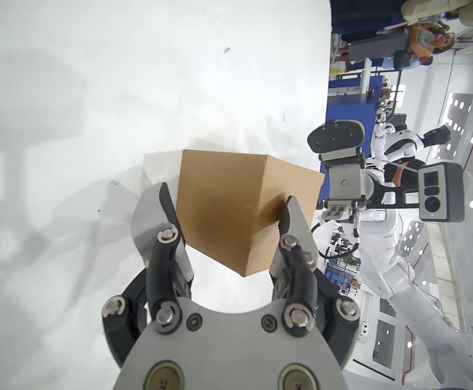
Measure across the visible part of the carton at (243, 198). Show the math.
True size ≈ 8.1 cm
Endpoints: (224, 265), (256, 154)
Apparent size = √((256 − 224)² + (265 − 154)²) = 116 px
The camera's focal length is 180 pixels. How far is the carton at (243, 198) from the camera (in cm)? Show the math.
Distance from the camera = focal length × true size ÷ apparent size = 180 × 8.1 ÷ 116 = 12.6 cm
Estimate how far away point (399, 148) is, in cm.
174.8
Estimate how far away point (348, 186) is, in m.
0.232
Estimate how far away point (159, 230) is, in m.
0.086
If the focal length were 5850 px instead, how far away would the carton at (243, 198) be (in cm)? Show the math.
Distance from the camera = focal length × true size ÷ apparent size = 5850 × 8.1 ÷ 116 = 408.5 cm
